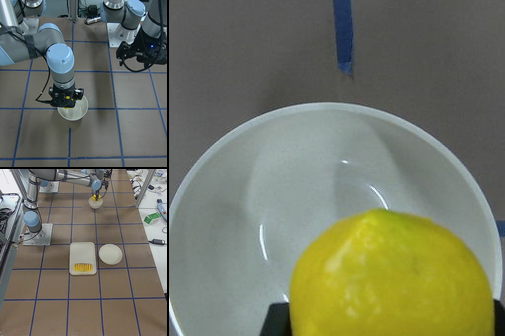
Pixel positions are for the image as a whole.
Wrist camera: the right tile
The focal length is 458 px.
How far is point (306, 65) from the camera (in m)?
0.258
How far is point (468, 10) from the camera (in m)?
0.249
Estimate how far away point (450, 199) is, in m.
0.229
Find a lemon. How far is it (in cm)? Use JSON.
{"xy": [392, 307], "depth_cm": 12.5}
